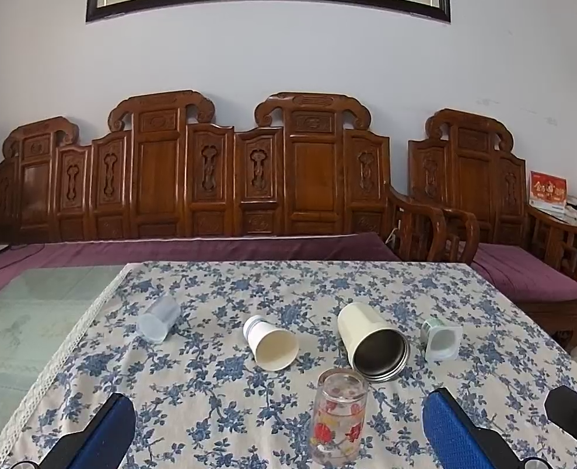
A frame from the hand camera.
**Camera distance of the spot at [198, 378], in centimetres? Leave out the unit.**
49

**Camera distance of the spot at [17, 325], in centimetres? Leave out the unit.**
60

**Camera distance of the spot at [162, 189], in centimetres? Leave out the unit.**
158

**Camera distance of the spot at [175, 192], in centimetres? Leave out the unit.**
158

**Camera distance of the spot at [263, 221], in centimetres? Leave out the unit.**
159

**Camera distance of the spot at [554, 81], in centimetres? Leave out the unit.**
154

